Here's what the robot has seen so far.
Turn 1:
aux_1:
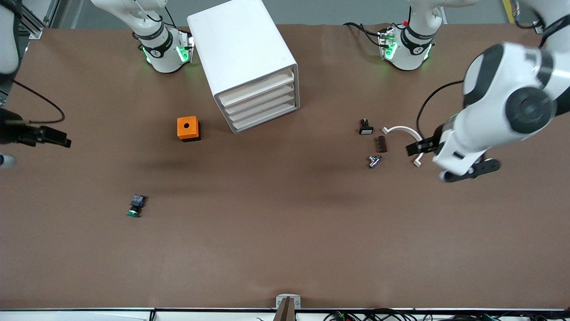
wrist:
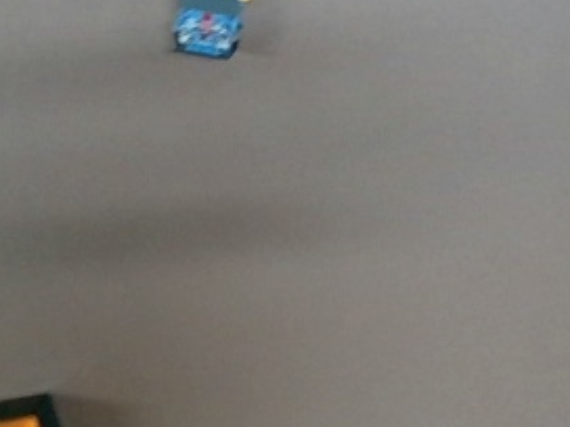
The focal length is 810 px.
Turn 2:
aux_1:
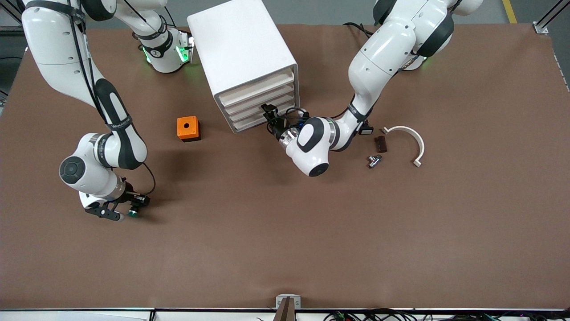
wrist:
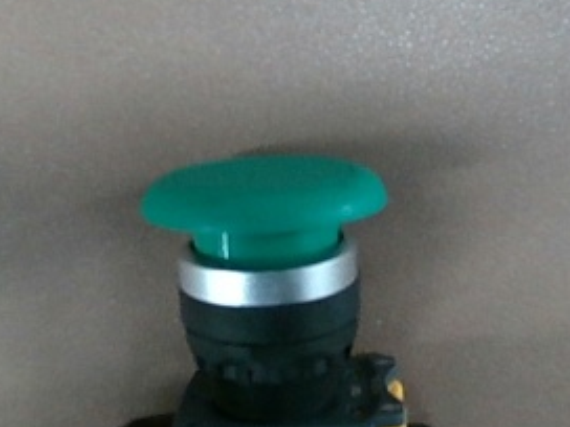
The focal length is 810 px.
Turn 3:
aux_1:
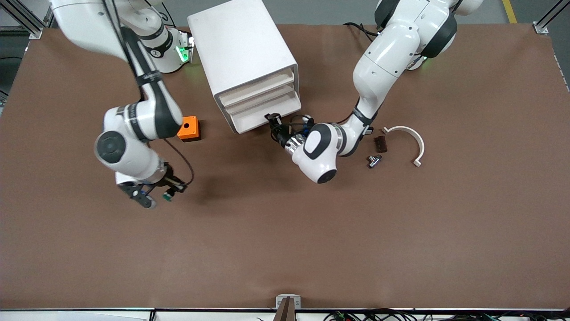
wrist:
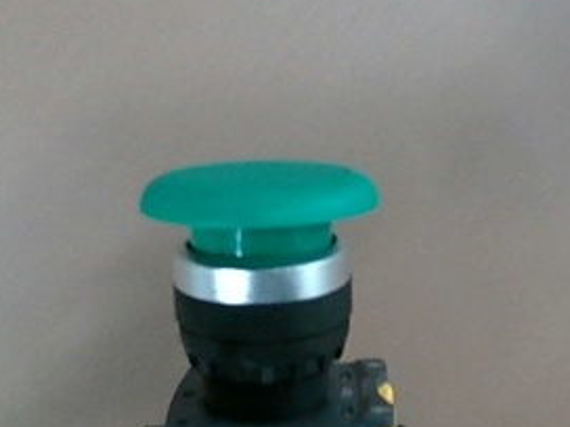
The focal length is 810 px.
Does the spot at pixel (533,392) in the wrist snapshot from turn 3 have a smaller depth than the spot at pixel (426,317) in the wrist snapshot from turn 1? yes
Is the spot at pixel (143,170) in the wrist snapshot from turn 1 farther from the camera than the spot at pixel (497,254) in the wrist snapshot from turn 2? yes
